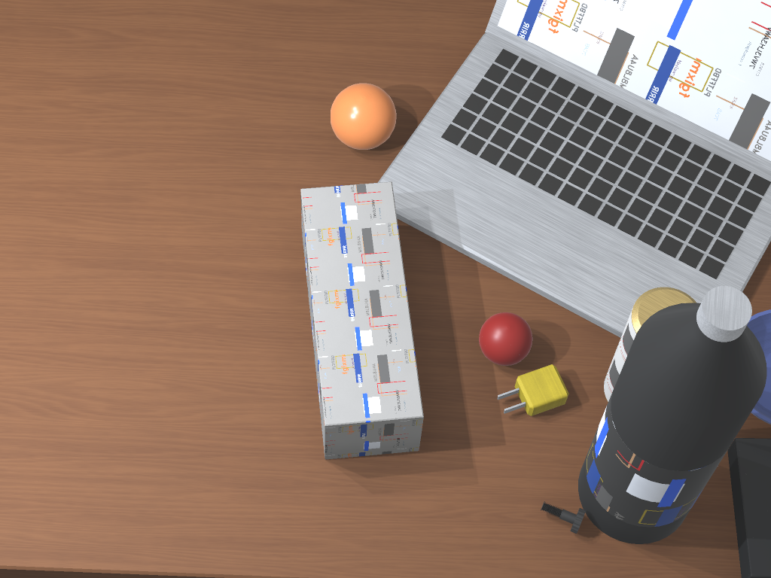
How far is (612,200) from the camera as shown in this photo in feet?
4.266

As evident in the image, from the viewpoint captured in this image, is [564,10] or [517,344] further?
[564,10]

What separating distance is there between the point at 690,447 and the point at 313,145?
48.0 cm

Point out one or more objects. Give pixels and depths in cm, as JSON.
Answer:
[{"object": "plug", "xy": [538, 390], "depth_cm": 120.9}, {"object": "ball", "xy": [505, 339], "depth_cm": 120.5}]

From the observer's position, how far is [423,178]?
4.281 feet

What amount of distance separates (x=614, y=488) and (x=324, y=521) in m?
0.225

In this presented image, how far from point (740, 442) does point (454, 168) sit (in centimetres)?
33.4

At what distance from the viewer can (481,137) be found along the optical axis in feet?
4.352

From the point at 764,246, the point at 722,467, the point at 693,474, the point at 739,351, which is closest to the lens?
the point at 739,351

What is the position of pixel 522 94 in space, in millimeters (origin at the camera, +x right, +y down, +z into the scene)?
(120, -171, 1348)

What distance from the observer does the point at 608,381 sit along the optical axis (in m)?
1.207

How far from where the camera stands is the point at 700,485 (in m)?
1.083

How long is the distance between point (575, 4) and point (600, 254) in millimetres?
225

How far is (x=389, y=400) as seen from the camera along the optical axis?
1.146 meters

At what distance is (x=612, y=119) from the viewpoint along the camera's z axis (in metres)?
1.339

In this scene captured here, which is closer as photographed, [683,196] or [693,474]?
[693,474]

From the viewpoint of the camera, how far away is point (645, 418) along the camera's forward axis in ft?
3.257

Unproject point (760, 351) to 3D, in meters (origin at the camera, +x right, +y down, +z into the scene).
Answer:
(0.239, 0.040, 0.979)
